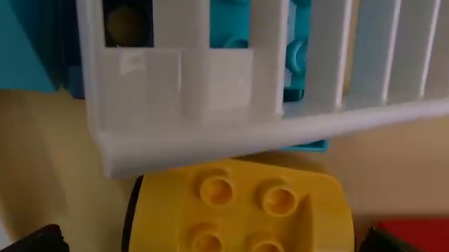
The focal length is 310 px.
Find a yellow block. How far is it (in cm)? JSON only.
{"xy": [235, 237], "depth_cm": 8.5}
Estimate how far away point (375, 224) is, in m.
0.109
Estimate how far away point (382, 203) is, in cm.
10.7
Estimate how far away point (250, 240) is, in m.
0.085
